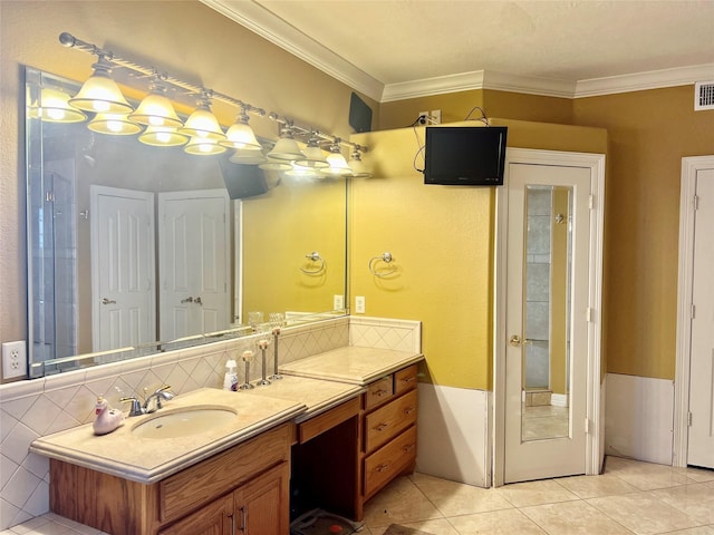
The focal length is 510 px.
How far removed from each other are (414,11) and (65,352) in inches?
90.4

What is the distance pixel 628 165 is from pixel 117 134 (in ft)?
10.9

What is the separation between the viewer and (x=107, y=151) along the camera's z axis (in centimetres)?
200

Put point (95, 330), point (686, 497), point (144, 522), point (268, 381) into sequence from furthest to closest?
point (686, 497), point (268, 381), point (95, 330), point (144, 522)

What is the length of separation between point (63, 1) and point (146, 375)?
1.43 m

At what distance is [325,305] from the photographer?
3.45m

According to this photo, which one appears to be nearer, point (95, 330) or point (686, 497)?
point (95, 330)

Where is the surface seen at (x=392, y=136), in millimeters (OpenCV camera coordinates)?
(237, -885, 3467)

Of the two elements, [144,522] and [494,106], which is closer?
[144,522]

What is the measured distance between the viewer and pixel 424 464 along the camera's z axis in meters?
3.42

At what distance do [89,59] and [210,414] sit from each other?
1.45 m

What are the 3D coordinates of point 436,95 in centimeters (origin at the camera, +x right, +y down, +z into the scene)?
(59, -127, 378)

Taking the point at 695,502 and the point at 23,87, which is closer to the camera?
the point at 23,87

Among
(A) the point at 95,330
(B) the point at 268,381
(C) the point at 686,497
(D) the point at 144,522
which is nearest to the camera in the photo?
(D) the point at 144,522

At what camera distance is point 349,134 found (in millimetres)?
3580

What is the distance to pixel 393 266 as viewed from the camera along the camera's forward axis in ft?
11.5

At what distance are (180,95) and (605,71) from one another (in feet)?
9.38

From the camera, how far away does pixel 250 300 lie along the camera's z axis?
282 cm

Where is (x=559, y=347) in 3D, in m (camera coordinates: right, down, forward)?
(1.33, 0.52, 3.37)

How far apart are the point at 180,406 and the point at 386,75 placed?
2.65m

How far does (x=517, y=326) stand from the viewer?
3266 mm

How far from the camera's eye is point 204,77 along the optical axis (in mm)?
2428

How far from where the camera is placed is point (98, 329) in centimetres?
199
